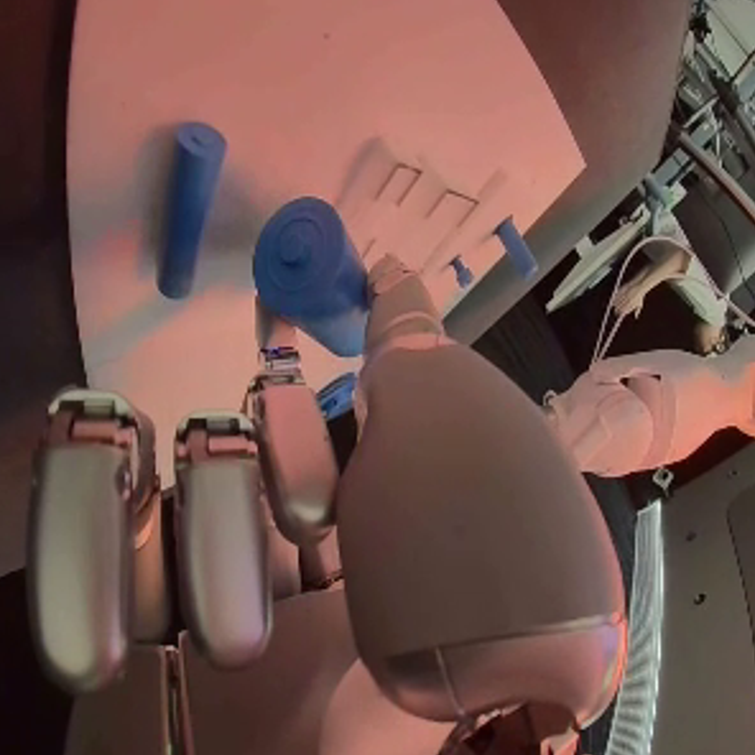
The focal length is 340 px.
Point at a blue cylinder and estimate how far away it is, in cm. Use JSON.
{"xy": [197, 146], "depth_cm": 7.7}
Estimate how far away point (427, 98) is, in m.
0.121
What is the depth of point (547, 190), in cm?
27.1
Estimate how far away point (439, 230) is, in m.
0.182
